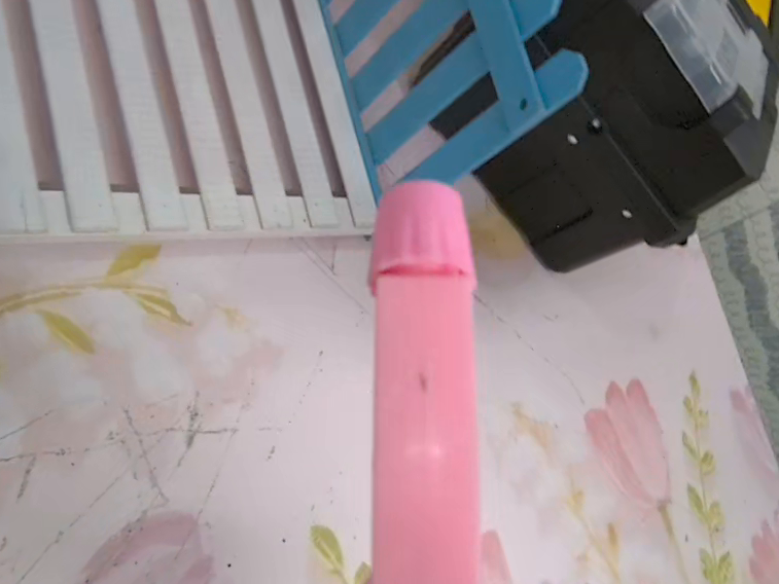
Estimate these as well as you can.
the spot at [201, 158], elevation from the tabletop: 1.9 centimeters.
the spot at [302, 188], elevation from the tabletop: 1.7 centimeters.
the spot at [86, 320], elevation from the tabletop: 0.0 centimeters.
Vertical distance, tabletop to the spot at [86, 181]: 1.9 centimeters.
